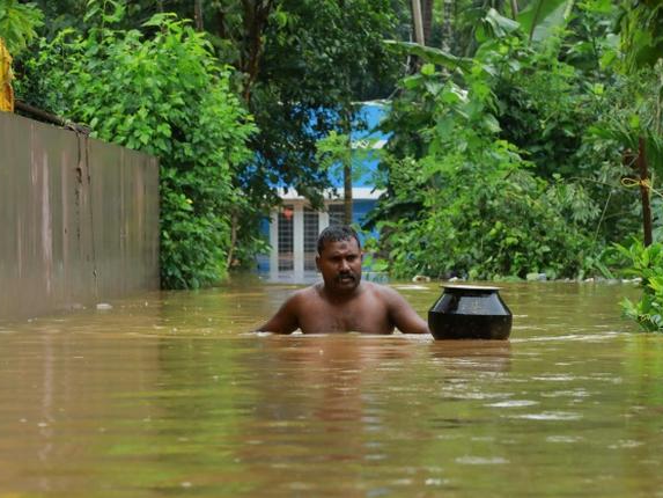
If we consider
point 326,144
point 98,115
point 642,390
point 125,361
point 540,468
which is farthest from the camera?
point 326,144

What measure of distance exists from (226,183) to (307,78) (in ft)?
38.7

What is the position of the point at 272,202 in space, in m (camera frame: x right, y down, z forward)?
(-1.18, -0.94, 32.43)

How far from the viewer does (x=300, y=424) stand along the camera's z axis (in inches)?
215

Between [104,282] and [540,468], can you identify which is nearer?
[540,468]

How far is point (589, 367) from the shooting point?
7.97m

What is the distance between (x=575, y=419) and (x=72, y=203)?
10.2 m

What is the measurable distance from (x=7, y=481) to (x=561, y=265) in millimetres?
20345

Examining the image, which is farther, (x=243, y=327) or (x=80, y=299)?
(x=80, y=299)

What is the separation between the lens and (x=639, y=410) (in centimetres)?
592

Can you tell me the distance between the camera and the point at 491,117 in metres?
25.1

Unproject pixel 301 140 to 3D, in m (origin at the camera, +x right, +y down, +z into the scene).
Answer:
(-0.63, -2.25, 33.67)

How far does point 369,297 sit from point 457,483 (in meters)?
6.57

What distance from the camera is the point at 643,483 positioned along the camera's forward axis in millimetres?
4266

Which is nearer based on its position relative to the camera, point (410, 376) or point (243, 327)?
point (410, 376)

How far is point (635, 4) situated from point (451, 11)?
44260mm

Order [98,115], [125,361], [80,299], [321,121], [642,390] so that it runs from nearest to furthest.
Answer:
1. [642,390]
2. [125,361]
3. [80,299]
4. [98,115]
5. [321,121]

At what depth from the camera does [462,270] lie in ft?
81.5

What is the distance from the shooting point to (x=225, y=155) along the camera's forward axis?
70.1ft

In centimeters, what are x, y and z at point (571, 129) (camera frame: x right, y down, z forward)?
(414, -207, 2791)

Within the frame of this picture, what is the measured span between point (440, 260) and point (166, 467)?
20506 mm

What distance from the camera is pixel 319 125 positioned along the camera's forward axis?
33945 mm

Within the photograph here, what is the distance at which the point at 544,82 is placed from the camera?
90.5ft
